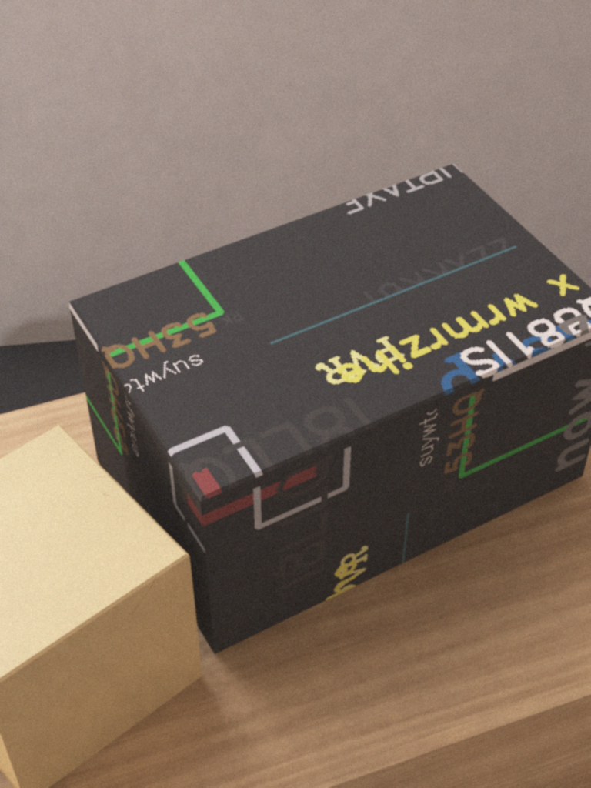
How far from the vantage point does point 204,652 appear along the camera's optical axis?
1.105 ft

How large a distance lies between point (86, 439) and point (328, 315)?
0.336 ft

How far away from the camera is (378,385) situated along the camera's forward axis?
31.2 cm

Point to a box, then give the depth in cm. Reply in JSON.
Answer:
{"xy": [339, 393], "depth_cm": 31.0}

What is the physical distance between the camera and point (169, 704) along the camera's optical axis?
32.6cm

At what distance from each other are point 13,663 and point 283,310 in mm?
117

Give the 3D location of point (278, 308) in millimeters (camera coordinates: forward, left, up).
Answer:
(332, 5, 23)

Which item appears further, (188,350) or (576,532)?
(576,532)

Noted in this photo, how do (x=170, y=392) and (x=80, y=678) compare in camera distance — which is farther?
(x=170, y=392)

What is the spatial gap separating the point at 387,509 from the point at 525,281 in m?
0.073

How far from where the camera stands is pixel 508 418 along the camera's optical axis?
0.334 metres

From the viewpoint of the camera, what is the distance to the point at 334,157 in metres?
0.786

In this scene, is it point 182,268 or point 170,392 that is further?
point 182,268

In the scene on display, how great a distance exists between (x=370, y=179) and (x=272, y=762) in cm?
54.3

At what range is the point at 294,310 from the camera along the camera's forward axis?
331 mm

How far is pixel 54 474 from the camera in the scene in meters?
0.308

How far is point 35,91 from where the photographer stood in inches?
28.58

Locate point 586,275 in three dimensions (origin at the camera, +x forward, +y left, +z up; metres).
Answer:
(0.887, -0.209, 0.085)
